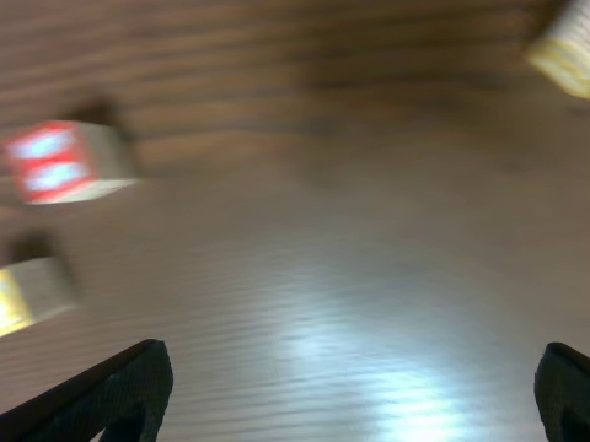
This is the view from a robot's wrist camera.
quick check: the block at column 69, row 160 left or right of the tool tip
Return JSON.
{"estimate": "left"}
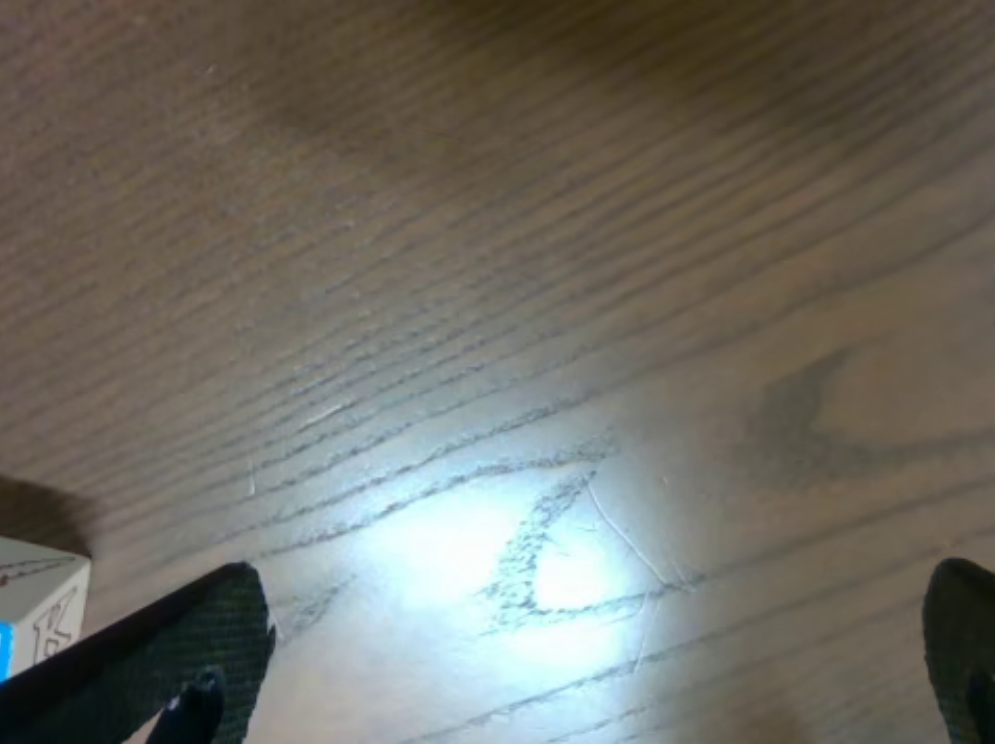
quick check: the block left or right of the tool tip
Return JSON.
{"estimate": "left"}
